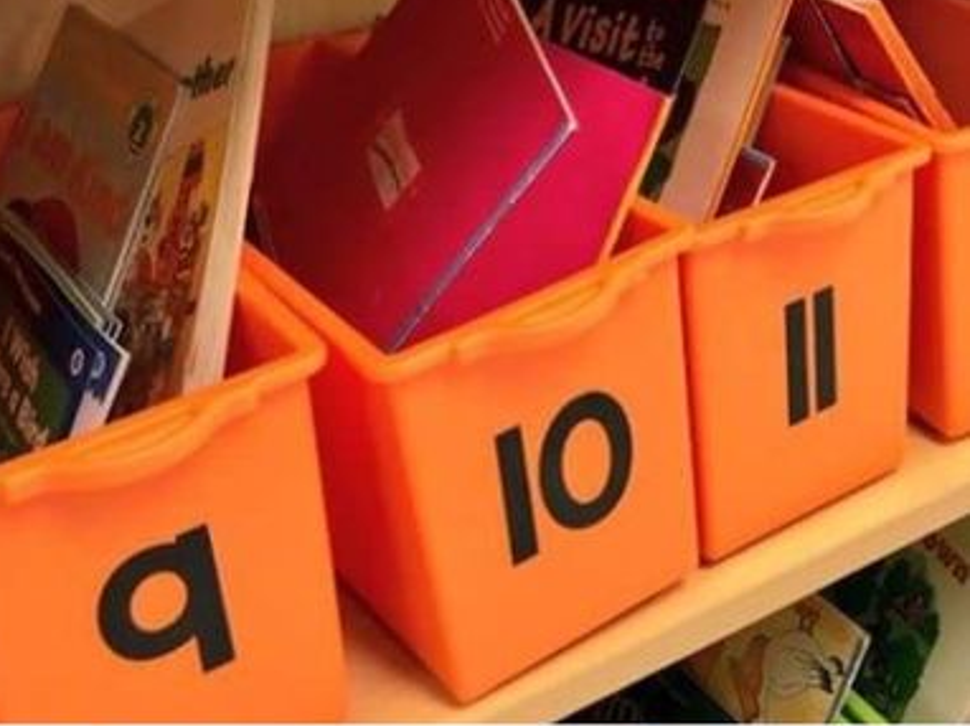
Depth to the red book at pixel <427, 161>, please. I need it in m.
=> 1.144 meters
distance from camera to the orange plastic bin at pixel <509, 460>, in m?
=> 1.029 meters
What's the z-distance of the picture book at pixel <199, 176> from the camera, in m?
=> 1.056 meters
